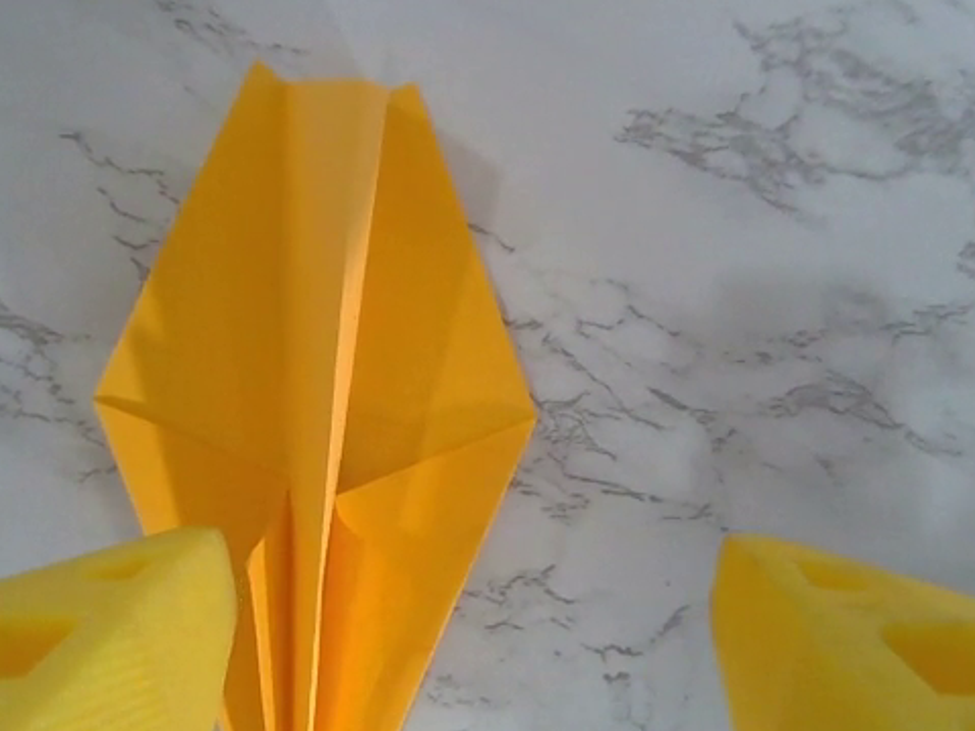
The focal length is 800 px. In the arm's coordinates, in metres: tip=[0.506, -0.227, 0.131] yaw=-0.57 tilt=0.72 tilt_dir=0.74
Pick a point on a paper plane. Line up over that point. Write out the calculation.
Paper plane: pixel (316, 455)
Where the gripper would land: (381, 518)
Gap right in the image ≈ -0.017 m
Gap up in the image ≈ 0.015 m
Image right, in the arm's axes = (cos(yaw), sin(yaw)) = (cos(-0.57), sin(-0.57)) = (0.842, -0.540)
Image up, in the arm's axes = (-sin(yaw), cos(yaw)) = (0.540, 0.842)
Move = gap right * image right + gap up * image up = -0.017 * (0.842, -0.540) + 0.015 * (0.540, 0.842) = (-0.006, 0.022) m
New position = tip + move = (0.506, -0.227) + (-0.006, 0.022) = (0.500, -0.205) m
Length of the move = sqrt((-0.006)^2 + 0.022^2) = 0.023 m
Lined up to begin with (within 0.02 m)? 0.023 >= 0.02, so no
